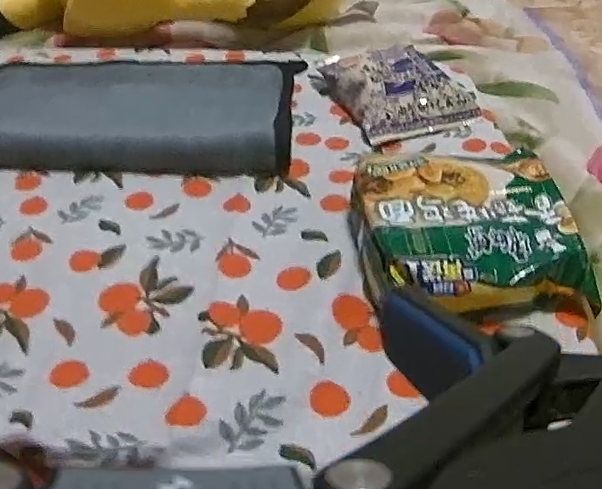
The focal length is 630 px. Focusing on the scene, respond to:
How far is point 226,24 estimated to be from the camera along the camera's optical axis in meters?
0.73

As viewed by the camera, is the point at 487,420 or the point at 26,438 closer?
the point at 487,420

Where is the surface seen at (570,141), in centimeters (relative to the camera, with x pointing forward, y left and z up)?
(55.7, -26.1, 8.7)

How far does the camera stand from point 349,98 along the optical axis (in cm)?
54.3

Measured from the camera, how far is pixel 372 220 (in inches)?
14.72

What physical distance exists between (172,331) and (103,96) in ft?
0.94

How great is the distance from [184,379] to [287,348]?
5.7 cm

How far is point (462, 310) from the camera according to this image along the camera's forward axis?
1.159 ft

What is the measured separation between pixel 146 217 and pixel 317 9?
0.42 meters

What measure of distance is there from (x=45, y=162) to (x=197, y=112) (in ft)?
0.44

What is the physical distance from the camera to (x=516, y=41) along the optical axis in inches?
29.75

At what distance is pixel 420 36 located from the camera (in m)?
0.73

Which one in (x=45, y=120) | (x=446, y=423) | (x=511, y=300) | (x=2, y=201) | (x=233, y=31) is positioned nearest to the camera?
(x=446, y=423)

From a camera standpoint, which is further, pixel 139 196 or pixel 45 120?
pixel 45 120

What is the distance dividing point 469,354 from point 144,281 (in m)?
0.30

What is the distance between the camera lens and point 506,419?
0.08m

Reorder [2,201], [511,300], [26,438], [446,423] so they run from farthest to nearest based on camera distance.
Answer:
[2,201] > [511,300] > [26,438] > [446,423]

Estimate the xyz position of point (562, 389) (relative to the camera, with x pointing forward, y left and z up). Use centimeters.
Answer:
(9.1, -4.1, -2.3)

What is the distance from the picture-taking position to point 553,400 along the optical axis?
9.1 cm

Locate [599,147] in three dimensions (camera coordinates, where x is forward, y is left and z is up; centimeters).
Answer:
(55.3, -29.1, 8.1)

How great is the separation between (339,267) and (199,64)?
313mm

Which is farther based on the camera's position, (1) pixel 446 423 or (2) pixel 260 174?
(2) pixel 260 174

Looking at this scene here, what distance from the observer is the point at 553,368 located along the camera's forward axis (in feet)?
0.29
